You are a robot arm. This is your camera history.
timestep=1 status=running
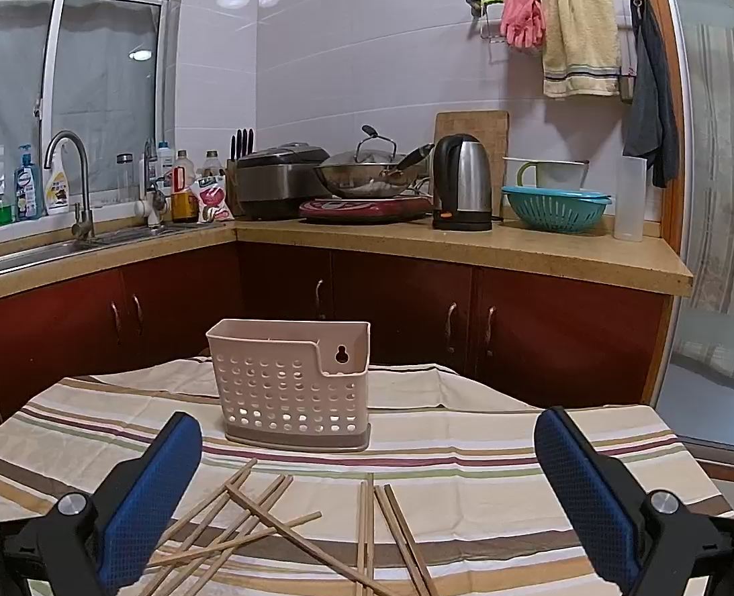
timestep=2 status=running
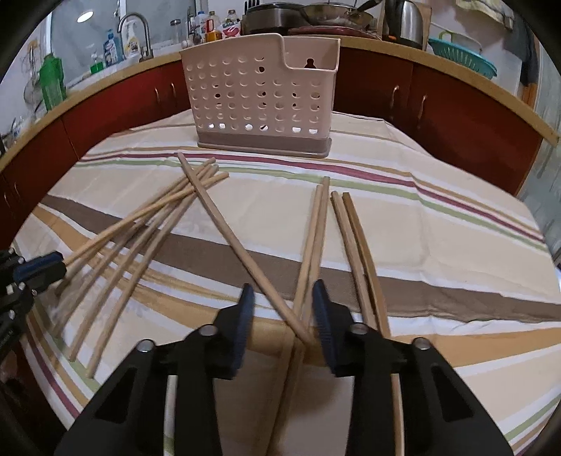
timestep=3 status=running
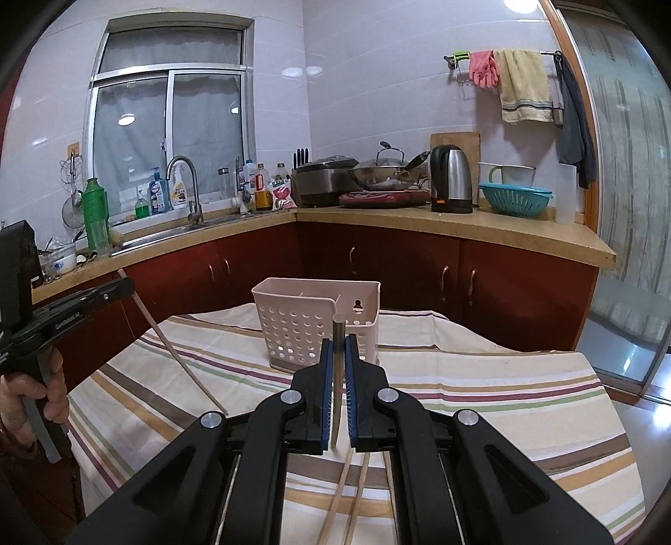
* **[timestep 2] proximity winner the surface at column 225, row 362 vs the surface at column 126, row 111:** the surface at column 225, row 362
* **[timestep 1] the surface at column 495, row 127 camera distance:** 117.9 cm
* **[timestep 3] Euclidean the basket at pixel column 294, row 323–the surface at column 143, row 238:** 112.4 cm
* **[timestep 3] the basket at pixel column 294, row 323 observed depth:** 36.7 cm
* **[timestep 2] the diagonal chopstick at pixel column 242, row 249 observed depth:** 15.7 cm
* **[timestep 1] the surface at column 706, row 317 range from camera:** 113.0 cm
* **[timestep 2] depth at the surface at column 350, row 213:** 17.4 cm
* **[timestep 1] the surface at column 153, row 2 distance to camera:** 131.5 cm
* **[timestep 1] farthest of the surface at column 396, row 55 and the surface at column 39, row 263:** the surface at column 396, row 55
